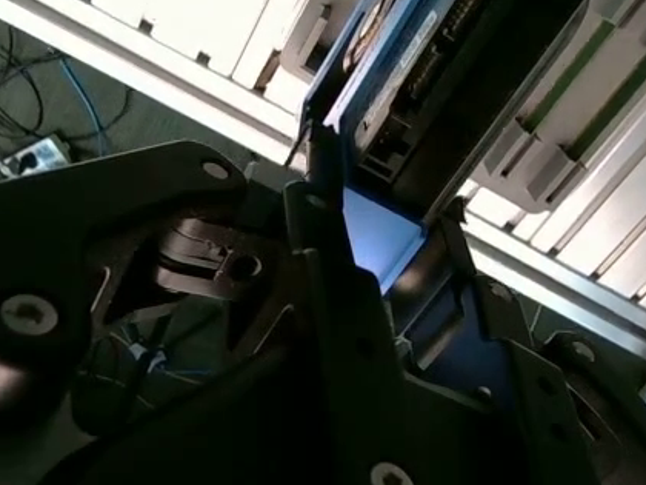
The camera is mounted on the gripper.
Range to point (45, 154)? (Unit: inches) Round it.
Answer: The depth is 52 in.
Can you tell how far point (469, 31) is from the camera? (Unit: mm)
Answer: Roughly 127 mm.
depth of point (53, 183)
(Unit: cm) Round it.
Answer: That's 9 cm.
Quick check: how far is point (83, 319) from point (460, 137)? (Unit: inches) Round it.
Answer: ~4 in
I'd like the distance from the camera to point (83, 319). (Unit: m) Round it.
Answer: Its depth is about 0.07 m.
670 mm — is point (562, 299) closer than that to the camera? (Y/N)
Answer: Y.
